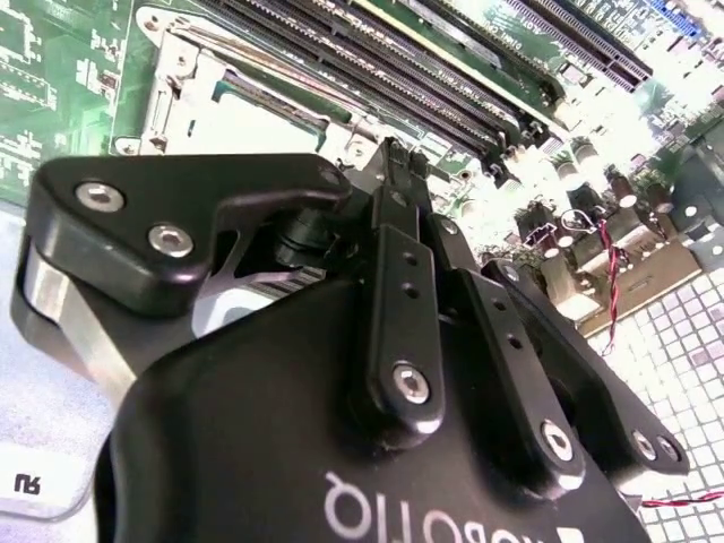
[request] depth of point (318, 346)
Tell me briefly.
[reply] Point (318, 346) sits about 7.7 cm away.
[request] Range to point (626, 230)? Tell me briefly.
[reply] 18.6 cm or so.
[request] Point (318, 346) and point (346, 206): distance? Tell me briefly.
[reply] Straight line: 5.5 cm.
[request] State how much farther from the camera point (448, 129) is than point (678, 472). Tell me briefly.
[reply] Point (448, 129) sits 7.6 cm further back.
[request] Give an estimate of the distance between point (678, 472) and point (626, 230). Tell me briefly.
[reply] About 12.2 cm, straight-line.
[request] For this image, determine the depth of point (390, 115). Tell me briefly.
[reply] The camera is 16.8 cm from point (390, 115).
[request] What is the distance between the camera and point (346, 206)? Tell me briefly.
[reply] I'd estimate 12.3 cm.
